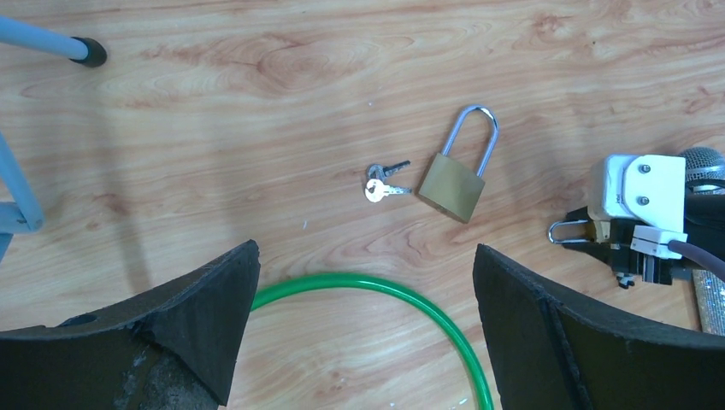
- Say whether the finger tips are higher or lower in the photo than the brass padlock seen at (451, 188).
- Lower
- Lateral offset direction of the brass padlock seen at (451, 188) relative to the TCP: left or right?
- Right
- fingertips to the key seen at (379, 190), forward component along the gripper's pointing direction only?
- ~0.14 m
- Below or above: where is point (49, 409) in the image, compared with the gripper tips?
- Below
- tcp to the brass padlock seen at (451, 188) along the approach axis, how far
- ~0.15 m
